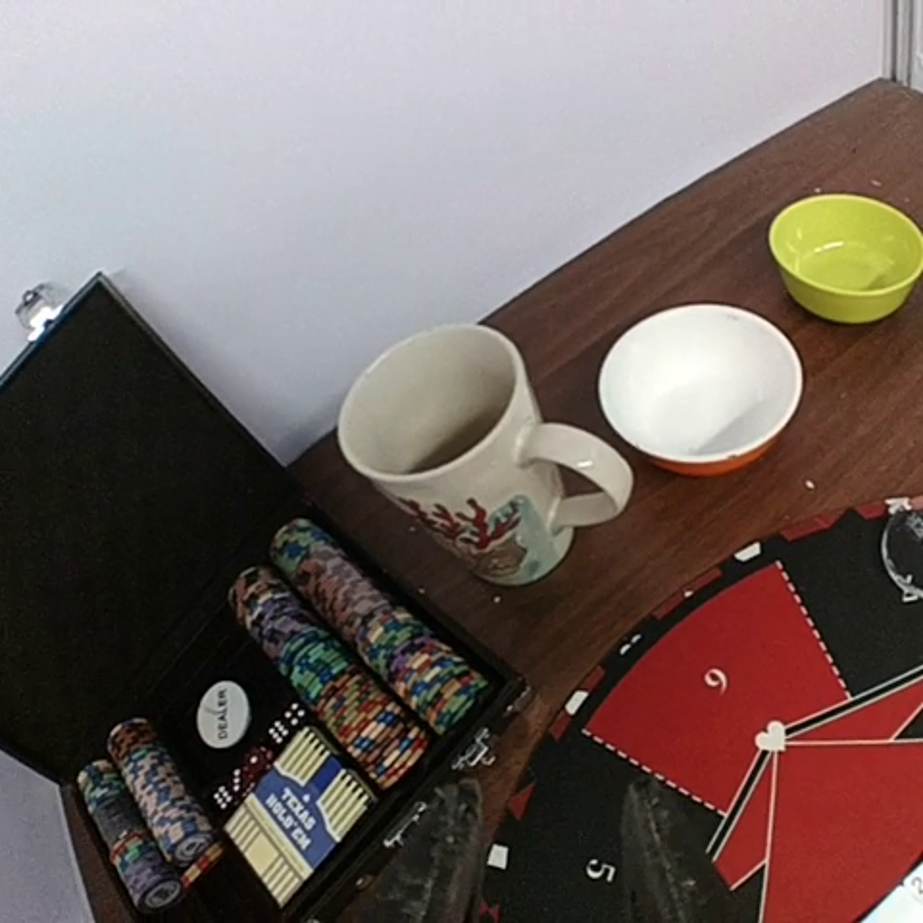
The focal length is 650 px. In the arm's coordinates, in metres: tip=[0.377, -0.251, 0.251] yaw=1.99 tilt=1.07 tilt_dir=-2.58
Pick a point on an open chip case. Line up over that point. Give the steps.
Open chip case: pixel (345, 664)
Going straight down, the gripper lands at: (675, 855)
Error right in the picture: about -0.176 m
Error up in the picture: about 0.102 m
Picture right, in the arm's axes = (cos(yaw), sin(yaw)) = (cos(1.99), sin(1.99)) = (-0.407, 0.913)
Picture up, in the arm's axes = (-sin(yaw), cos(yaw)) = (-0.913, -0.407)
Move = error right * picture right + error up * picture up = -0.176 * (-0.407, 0.913) + 0.102 * (-0.913, -0.407) = (-0.021, -0.202) m
Target = tip + move = (0.377, -0.251) + (-0.021, -0.202) = (0.356, -0.453) m
Distance to move = sqrt((-0.021)^2 + (-0.202)^2) = 0.203 m
Already lined up (within 0.02 m)? 0.203 >= 0.02, so no
